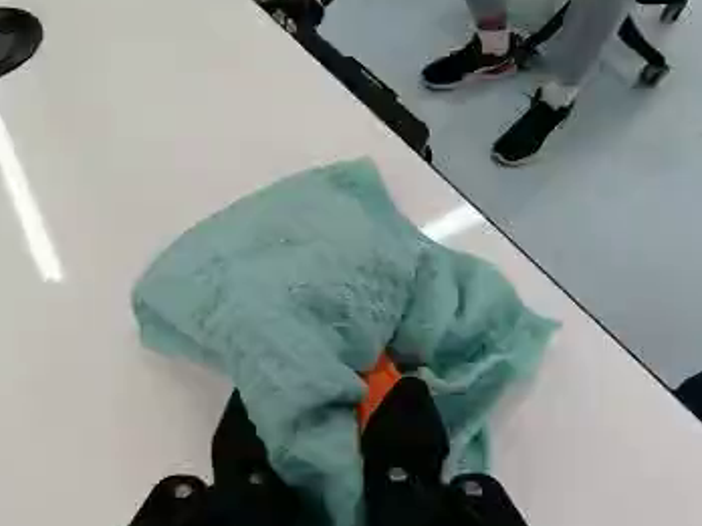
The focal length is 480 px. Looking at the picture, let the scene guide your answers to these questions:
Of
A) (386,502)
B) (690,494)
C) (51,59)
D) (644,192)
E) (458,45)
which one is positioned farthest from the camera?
(458,45)

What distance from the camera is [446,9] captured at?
1730mm

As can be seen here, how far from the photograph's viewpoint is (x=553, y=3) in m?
1.733

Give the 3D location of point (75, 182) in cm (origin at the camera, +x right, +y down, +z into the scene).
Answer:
(-15.6, -4.6, 26.7)

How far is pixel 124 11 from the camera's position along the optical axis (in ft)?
1.165

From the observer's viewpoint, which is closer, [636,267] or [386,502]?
[386,502]

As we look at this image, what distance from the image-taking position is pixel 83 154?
10.97 inches

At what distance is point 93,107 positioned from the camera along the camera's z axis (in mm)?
299

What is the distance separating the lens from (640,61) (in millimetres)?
1609

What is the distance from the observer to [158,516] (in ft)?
0.365

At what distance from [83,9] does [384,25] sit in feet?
4.888

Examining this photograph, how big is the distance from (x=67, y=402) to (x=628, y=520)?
0.234 m

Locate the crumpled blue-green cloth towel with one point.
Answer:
(287, 256)

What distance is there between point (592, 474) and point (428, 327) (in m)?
0.111

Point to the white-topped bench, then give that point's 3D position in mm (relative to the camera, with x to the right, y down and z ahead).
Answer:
(3, 385), at (-153, 54, 200)

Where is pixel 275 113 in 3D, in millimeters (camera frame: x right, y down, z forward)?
(-48, -93, 302)

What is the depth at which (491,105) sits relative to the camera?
147.9cm

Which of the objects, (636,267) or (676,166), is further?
(676,166)

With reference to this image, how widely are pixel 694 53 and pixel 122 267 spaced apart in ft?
6.491
